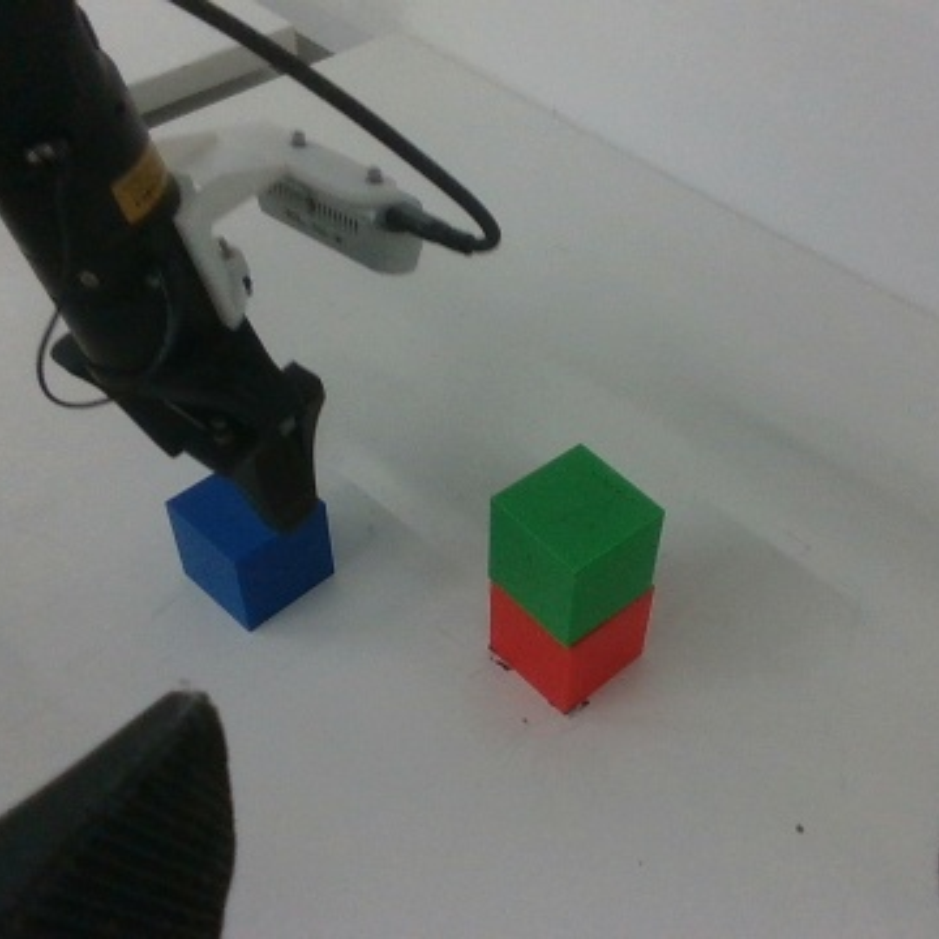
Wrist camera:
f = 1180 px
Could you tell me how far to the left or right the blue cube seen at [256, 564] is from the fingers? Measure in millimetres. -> Left by 126 mm.
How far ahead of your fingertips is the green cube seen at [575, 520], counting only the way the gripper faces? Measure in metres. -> ~0.323 m.
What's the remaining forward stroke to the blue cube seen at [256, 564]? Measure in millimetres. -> ~367 mm.
